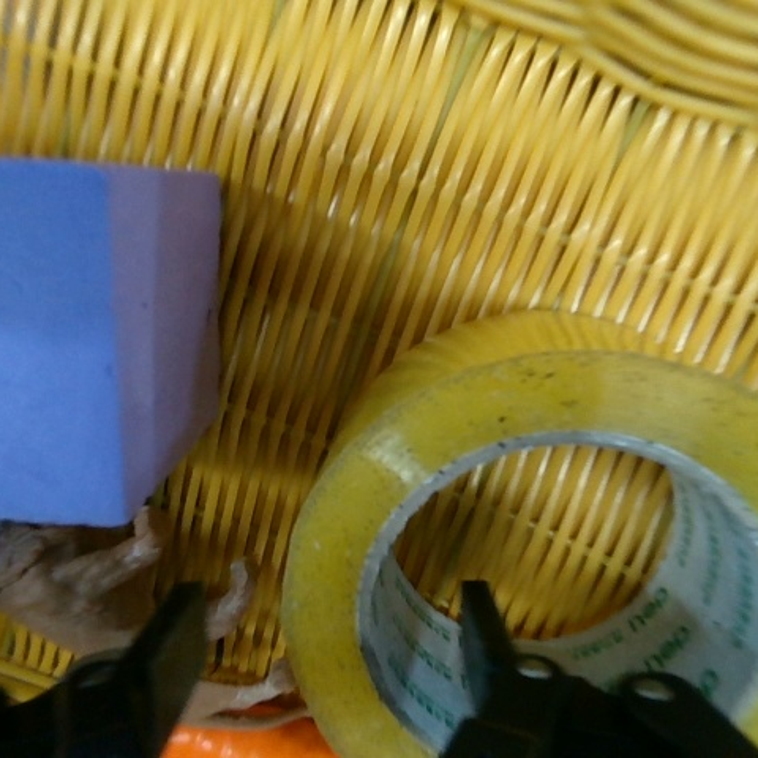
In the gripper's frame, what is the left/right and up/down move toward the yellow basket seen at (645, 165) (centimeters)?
right by 7.1 / up by 11.1

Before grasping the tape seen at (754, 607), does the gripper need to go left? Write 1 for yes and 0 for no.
0

